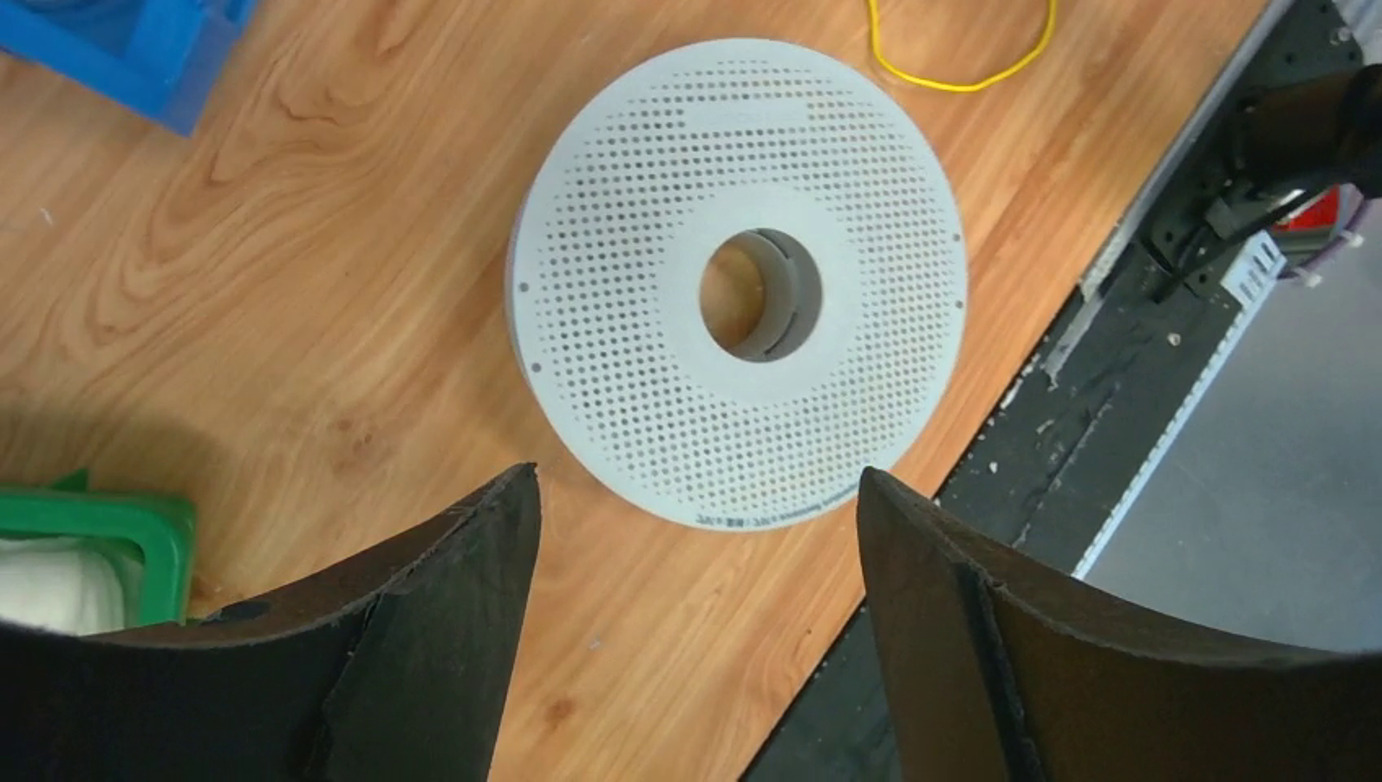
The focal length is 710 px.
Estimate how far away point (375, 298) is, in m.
0.304
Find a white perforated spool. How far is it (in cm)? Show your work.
Position in the image: (740, 137)
Edge pixels: (573, 452), (907, 118)
Apparent size = sqrt((907 - 573)^2 + (452 - 118)^2) = 472 px
True size ≈ 19.7 cm
Depth = focal length * true size / apparent size = 710 * 19.7 / 472 = 29.6 cm
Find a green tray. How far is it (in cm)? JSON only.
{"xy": [140, 525], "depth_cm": 23.5}
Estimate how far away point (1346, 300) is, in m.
0.495
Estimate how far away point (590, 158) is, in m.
0.260
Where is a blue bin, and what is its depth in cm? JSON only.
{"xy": [140, 49], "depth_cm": 22.1}
